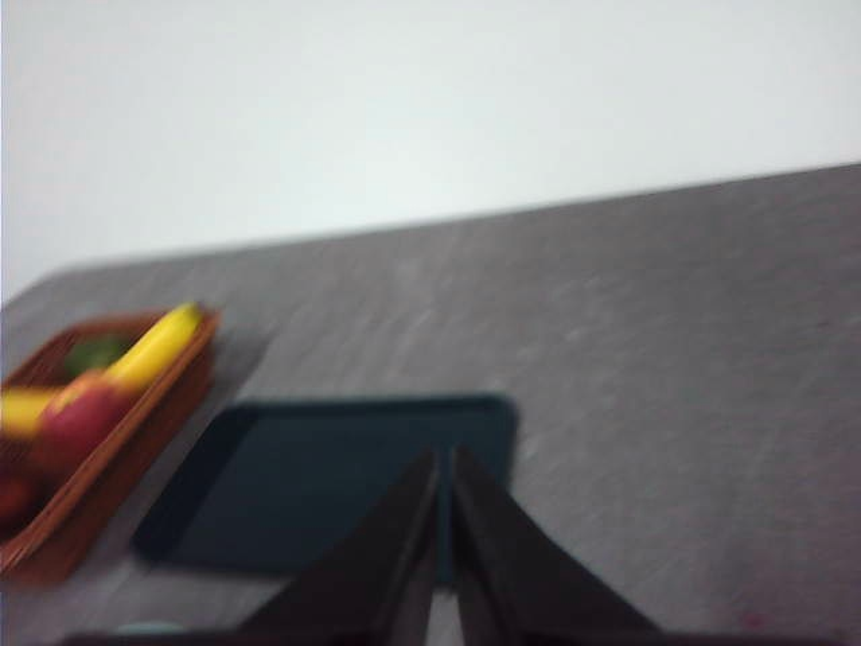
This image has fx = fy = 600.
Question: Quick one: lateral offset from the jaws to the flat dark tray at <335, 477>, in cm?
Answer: left by 7.8

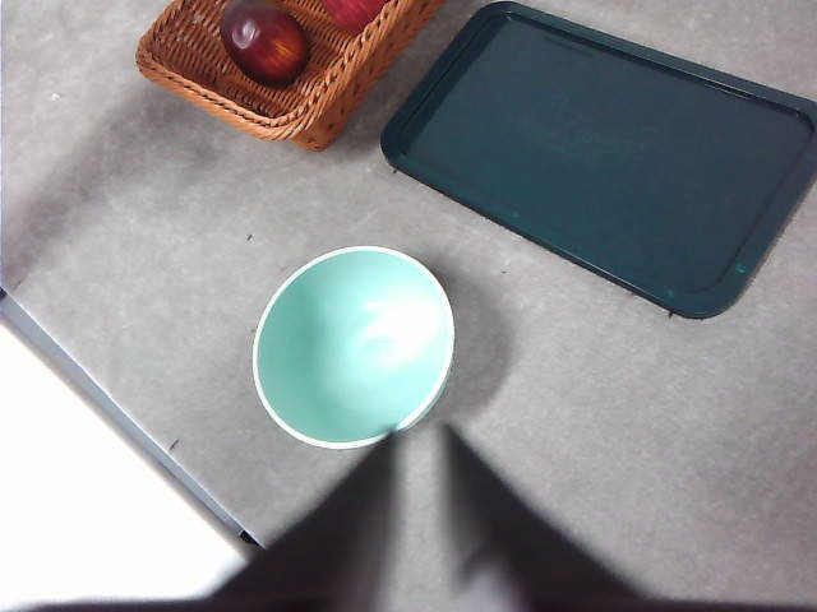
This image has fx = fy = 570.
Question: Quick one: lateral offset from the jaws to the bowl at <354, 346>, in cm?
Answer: left by 4.3

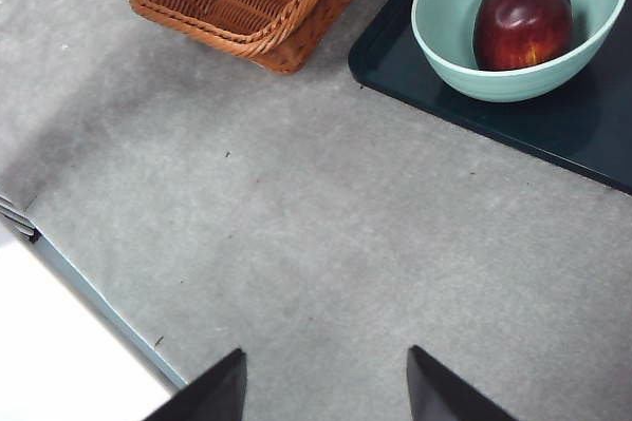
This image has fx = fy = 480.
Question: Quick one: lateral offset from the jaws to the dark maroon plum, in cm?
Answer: right by 11.6

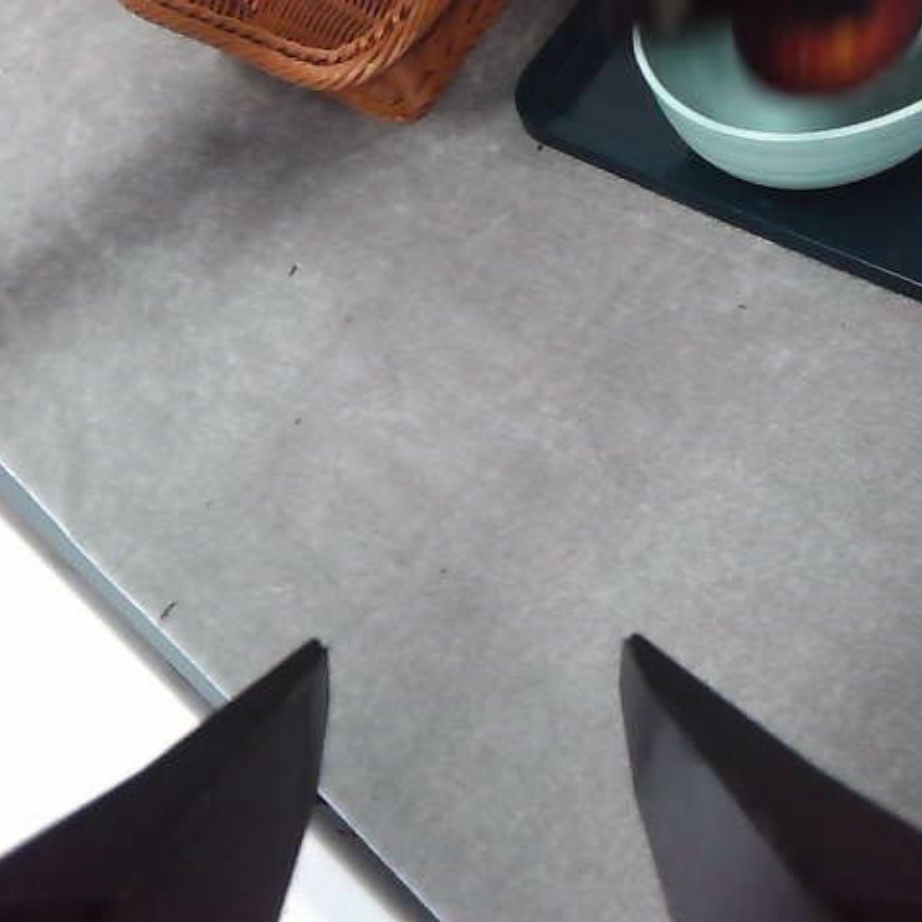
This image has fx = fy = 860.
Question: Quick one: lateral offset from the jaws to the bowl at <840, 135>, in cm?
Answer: right by 11.2

